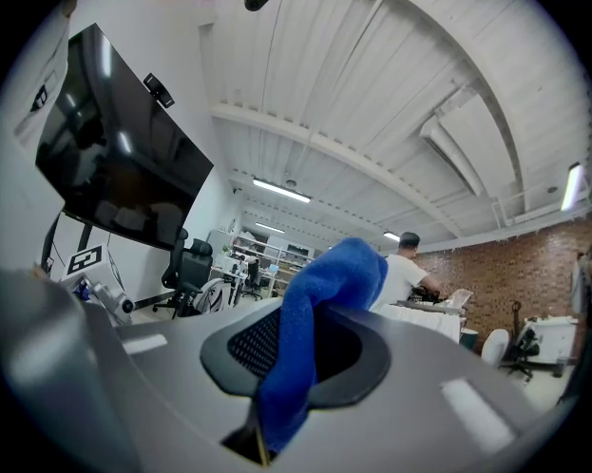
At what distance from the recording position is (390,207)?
9.261 ft

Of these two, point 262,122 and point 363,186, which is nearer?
point 262,122

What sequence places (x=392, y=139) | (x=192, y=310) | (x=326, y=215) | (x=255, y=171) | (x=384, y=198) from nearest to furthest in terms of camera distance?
(x=192, y=310) < (x=392, y=139) < (x=384, y=198) < (x=255, y=171) < (x=326, y=215)

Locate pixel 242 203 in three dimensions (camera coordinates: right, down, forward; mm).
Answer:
(-1714, -1043, 4380)

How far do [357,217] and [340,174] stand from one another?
67.16 inches

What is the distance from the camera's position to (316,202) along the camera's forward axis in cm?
349.8

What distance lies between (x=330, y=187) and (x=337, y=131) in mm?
1319

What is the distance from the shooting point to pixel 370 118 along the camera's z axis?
125.6 centimetres

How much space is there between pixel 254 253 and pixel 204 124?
3.736m

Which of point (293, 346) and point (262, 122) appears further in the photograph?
point (262, 122)

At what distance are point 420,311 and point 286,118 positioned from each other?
2354 millimetres

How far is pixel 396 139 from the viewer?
4.477 ft

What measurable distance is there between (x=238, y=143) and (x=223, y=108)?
815 millimetres

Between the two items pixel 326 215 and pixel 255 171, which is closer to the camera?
pixel 255 171

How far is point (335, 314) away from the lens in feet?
0.234

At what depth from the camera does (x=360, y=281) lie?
0.292 feet

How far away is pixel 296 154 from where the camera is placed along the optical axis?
222.6 centimetres

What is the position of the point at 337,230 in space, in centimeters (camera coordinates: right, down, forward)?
(147.6, -21.3, 492.4)

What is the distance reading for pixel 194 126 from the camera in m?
1.339

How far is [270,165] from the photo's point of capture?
267.6cm

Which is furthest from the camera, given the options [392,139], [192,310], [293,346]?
[392,139]

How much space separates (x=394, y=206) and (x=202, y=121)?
381.6 centimetres

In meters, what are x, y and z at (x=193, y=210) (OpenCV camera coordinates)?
(-1.759, -0.430, 2.134)
